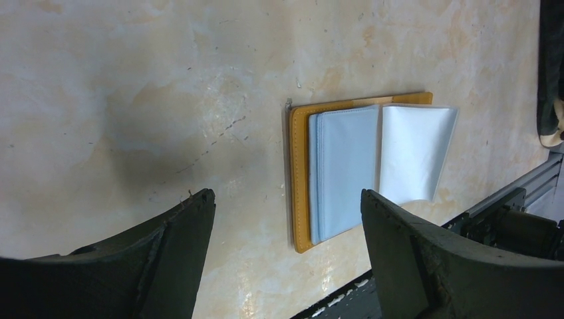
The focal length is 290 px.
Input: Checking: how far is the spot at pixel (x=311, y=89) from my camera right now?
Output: 19.0 cm.
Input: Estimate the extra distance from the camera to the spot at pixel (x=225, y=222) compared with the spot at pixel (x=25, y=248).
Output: 5.3 cm.
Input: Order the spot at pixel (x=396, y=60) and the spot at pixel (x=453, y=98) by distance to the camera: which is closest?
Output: The spot at pixel (x=396, y=60).
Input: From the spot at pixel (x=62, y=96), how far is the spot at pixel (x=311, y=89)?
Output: 13.3 cm.
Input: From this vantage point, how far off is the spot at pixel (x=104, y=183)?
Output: 13.3 cm.
